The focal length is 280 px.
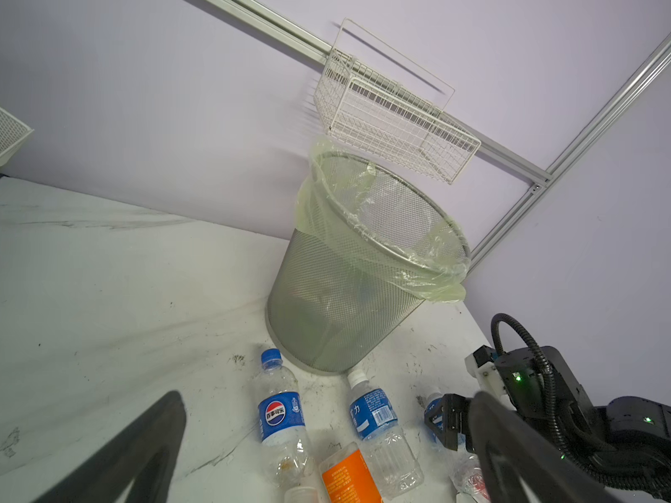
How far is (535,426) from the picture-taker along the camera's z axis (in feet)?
1.124

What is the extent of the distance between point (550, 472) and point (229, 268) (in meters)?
0.567

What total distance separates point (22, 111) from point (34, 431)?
0.470 meters

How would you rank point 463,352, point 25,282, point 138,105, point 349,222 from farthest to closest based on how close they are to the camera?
1. point 463,352
2. point 138,105
3. point 25,282
4. point 349,222

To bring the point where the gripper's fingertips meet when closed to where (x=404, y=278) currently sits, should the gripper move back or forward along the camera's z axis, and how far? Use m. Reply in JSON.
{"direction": "forward", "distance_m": 0.239}

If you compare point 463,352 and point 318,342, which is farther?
point 463,352

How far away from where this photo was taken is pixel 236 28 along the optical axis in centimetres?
44.6

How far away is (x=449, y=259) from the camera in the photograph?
436mm

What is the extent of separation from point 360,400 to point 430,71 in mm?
576

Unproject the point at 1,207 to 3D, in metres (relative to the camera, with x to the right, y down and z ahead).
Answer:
(-0.536, -0.066, 0.439)

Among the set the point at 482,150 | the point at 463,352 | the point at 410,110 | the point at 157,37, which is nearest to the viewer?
the point at 157,37

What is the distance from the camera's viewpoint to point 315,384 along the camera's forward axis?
48.0 centimetres

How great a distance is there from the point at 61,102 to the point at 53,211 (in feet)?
0.561

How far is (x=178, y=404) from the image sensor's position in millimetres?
91

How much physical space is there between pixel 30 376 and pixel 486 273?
1.046 m

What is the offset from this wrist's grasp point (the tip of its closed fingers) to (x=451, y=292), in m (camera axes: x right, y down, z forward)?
(0.153, 0.000, 0.278)

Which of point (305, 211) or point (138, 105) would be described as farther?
point (138, 105)

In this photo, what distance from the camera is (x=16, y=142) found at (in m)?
0.306

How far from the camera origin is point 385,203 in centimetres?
54.2

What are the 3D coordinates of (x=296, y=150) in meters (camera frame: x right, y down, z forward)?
(-0.085, -0.203, 0.602)

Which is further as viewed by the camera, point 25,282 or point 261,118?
point 261,118

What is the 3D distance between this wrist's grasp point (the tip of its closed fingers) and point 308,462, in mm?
322

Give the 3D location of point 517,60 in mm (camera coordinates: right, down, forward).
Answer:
(370, -363, 580)

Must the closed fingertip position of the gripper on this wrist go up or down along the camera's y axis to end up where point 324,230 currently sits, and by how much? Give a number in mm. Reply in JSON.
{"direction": "up", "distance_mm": 74}

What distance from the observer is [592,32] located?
1.897 feet

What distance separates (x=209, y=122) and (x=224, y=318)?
343 mm

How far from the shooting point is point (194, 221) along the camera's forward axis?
0.615 meters
